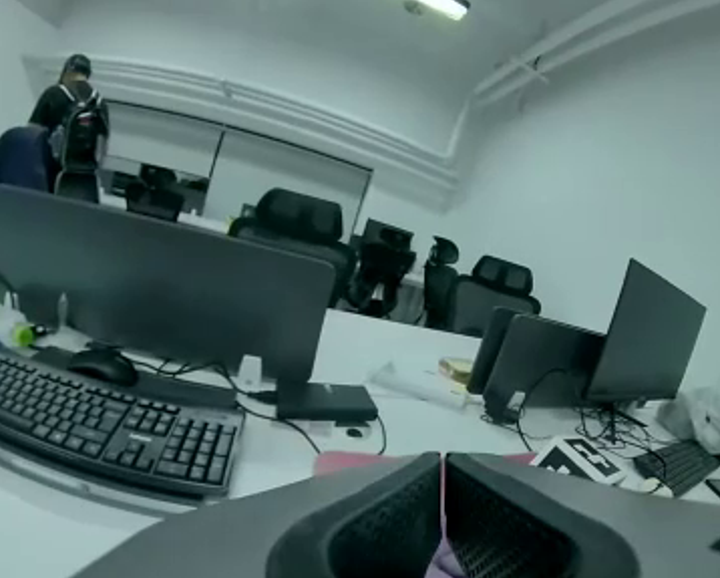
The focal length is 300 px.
Measured from the camera, the closer of the surface at x=479, y=224 and the surface at x=578, y=367 is the surface at x=578, y=367.
The distance of the surface at x=479, y=55 from the surface at x=274, y=250 is about 3360 mm.
The z-distance from the camera to the surface at x=511, y=349 is 627 mm.
Checking the surface at x=479, y=55 against the surface at x=427, y=276, the one with less depth is the surface at x=427, y=276.
The range from the camera to the surface at x=274, y=250 is 527 mm.
The real-world distance between the surface at x=578, y=367 and the surface at x=511, y=349 is approximately 253 mm.
The camera's distance to the surface at x=533, y=375 comes out to 654 mm.
